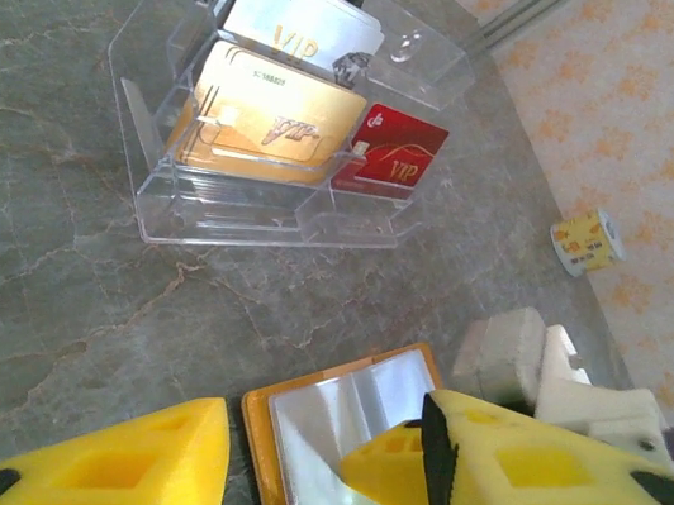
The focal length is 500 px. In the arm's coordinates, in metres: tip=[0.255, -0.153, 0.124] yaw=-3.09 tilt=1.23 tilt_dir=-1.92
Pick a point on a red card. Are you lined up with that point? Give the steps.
Red card: at (395, 157)
Going straight down, the gripper lands at: (72, 481)
Offset right in the image ~ 0.125 m
Offset up in the image ~ 0.188 m
Image right, in the arm's axes = (cos(yaw), sin(yaw)) = (cos(-3.09), sin(-3.09)) = (-0.999, -0.052)
Image up, in the arm's axes = (-sin(yaw), cos(yaw)) = (0.052, -0.999)
Move = offset right * image right + offset up * image up = 0.125 * (-0.999, -0.052) + 0.188 * (0.052, -0.999) = (-0.115, -0.194) m
Target = tip + move = (0.255, -0.153) + (-0.115, -0.194) = (0.140, -0.347) m
Distance to move = sqrt((-0.115)**2 + (-0.194)**2) = 0.226 m
Lined up (within 0.02 m)? 0.226 >= 0.02, so no
